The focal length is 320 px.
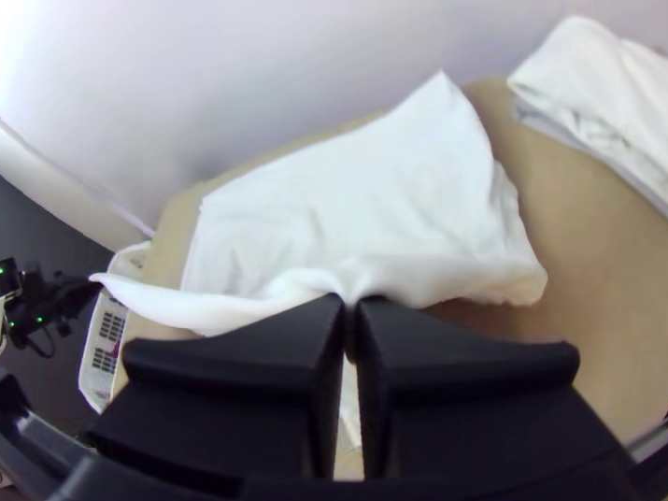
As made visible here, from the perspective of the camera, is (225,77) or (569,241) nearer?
(569,241)

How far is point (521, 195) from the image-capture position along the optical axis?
296 millimetres

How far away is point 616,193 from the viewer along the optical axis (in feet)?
0.755

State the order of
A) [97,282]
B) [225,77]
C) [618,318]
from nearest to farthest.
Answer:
[618,318] < [97,282] < [225,77]

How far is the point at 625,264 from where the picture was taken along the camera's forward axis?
0.205m

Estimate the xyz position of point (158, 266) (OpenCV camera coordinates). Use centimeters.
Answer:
(-43.8, 5.1, 71.6)

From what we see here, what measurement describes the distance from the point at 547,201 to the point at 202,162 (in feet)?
2.674

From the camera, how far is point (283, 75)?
0.546m

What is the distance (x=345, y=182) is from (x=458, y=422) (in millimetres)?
430

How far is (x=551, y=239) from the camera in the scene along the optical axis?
263 millimetres

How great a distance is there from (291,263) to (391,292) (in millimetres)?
350

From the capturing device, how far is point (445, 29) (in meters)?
0.407

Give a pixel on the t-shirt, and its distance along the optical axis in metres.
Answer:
[352,196], 0.430 metres

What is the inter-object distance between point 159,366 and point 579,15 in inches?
24.87

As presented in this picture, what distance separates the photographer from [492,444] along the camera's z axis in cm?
3.2

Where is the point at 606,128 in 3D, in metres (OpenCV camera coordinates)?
(0.265, -0.110, 0.210)

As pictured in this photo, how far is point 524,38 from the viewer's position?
377mm
